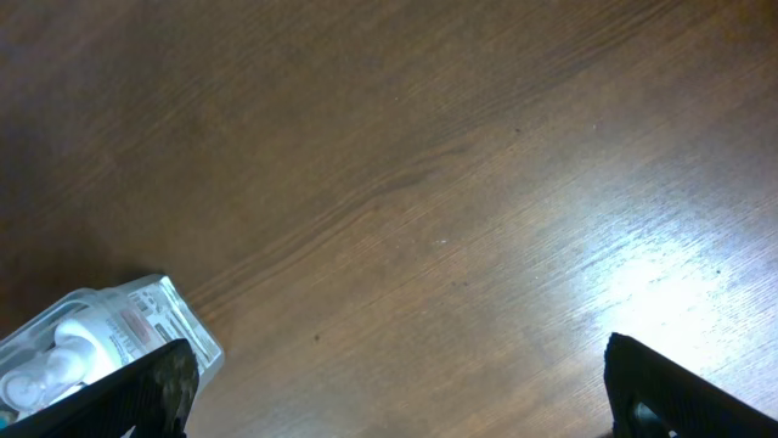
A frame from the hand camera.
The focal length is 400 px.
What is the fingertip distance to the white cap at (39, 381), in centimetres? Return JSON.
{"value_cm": 31.3}
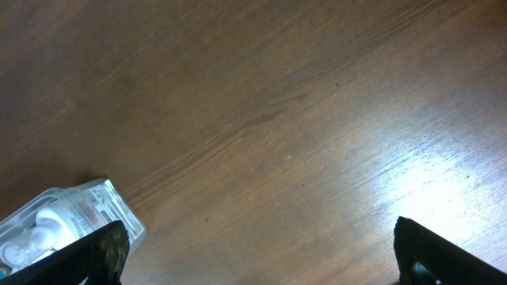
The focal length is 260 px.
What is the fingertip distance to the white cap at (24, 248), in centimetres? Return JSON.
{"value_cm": 31.7}
